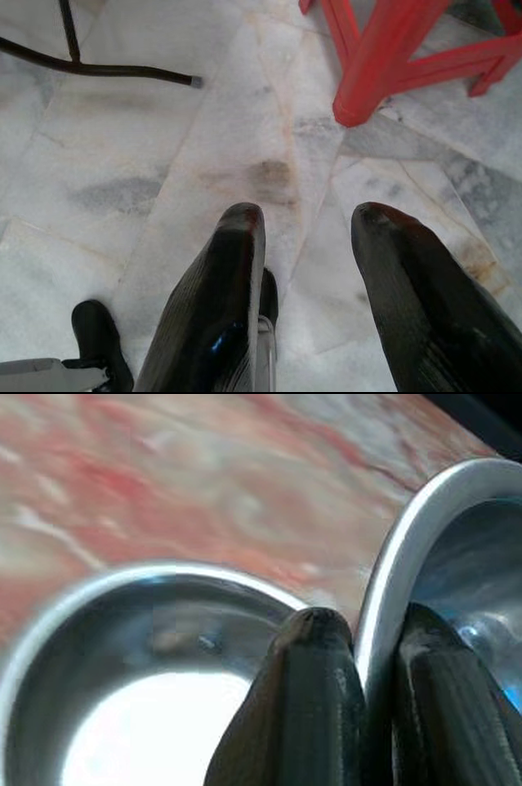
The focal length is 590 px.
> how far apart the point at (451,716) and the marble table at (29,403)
349 millimeters
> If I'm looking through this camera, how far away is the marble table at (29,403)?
351 millimeters
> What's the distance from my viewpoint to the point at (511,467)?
129 millimeters
